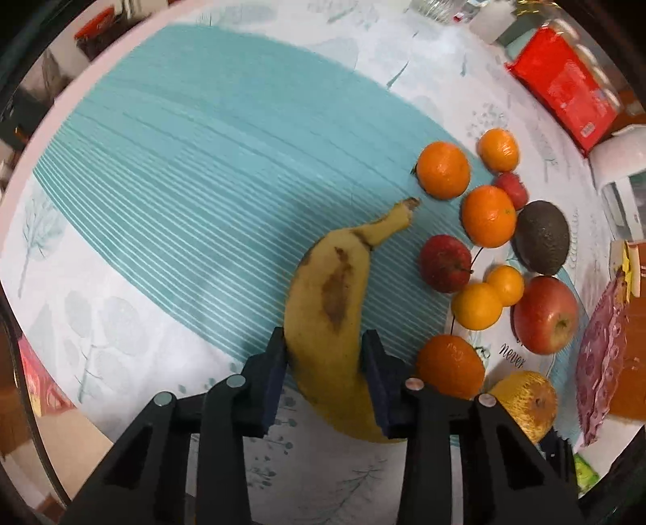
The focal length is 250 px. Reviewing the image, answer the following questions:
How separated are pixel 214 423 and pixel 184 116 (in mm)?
172

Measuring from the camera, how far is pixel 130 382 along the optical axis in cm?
10.7

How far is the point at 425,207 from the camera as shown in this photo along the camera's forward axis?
14.9cm

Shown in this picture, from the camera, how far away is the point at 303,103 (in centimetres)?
13.8

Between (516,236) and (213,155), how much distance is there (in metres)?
0.22

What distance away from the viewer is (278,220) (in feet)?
0.43

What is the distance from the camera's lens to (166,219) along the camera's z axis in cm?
11.8

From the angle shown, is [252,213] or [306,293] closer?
[306,293]

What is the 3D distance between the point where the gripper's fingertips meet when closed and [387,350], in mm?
42

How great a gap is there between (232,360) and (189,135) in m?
0.14

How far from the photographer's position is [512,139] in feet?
0.43

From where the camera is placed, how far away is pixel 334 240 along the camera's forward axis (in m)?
0.10

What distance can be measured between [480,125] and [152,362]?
0.33m

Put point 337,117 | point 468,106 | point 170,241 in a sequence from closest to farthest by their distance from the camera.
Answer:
point 170,241
point 337,117
point 468,106

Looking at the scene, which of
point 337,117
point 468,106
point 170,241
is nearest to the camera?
point 170,241

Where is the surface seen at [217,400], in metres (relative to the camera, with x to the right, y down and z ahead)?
(-0.033, 0.039, 0.066)

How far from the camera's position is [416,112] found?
0.16 meters

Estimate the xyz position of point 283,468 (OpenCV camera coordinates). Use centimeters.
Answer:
(-2.4, 12.4, 12.1)

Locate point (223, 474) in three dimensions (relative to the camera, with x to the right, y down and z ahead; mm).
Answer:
(-23, 47, 41)

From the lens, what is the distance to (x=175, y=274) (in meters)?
0.12

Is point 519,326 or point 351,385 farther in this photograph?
point 519,326

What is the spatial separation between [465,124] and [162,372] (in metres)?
0.30

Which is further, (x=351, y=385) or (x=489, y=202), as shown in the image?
(x=489, y=202)

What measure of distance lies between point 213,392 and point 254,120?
5.86 inches

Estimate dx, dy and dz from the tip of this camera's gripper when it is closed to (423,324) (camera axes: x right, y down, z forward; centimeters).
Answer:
(6.4, -0.3, 1.3)

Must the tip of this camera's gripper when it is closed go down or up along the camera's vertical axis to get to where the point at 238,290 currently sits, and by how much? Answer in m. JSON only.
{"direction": "up", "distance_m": 0.026}

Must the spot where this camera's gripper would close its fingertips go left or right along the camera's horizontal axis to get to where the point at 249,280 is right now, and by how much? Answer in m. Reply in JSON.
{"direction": "left", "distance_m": 0.037}
